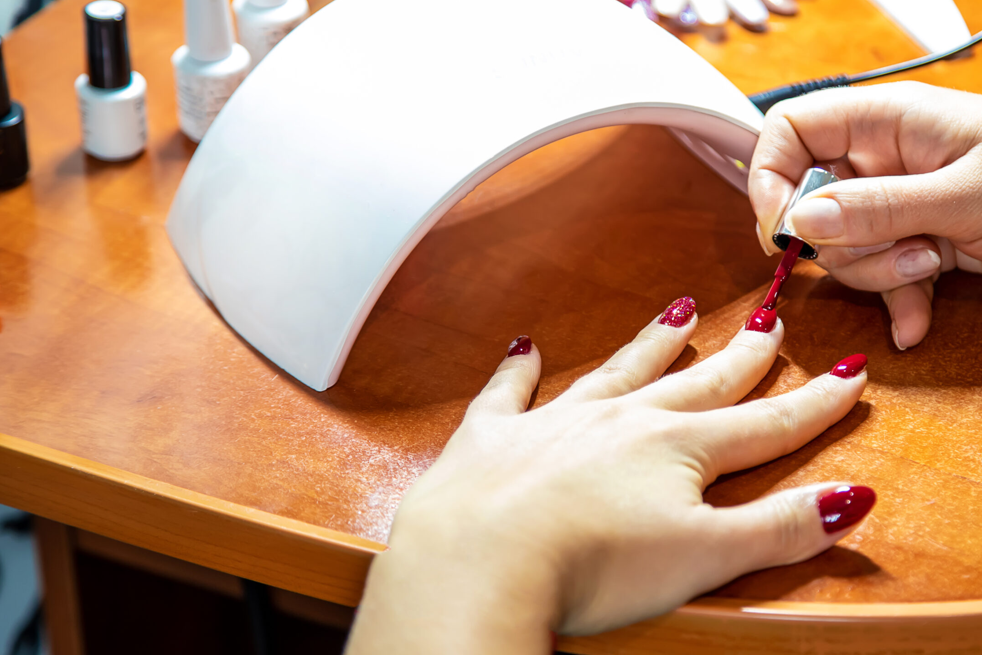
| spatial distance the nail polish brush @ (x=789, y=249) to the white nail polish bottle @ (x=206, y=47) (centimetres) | 22 |
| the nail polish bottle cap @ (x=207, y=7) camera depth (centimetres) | 50 |
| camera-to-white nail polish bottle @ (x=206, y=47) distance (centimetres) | 51 |
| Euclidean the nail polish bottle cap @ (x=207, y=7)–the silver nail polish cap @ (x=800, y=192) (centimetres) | 22 |
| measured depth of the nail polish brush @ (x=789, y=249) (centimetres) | 47 |
